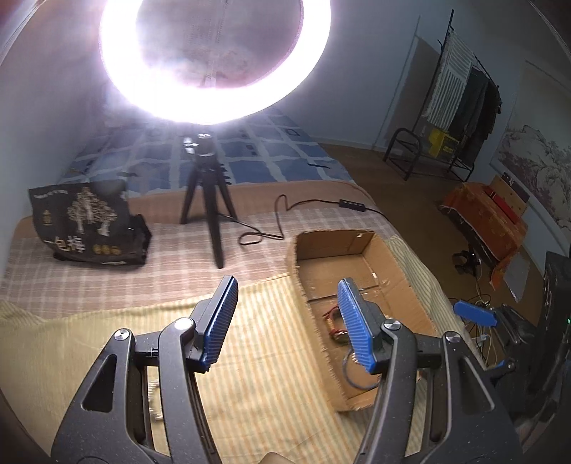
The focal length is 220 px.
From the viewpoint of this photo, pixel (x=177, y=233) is 36.8 cm away.
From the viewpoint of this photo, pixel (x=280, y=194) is 51.6 cm away.
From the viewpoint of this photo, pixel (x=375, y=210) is 54.4 cm away.
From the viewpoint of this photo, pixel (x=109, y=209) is 23.3 cm away.
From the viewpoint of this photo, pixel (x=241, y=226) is 41.8 cm away.
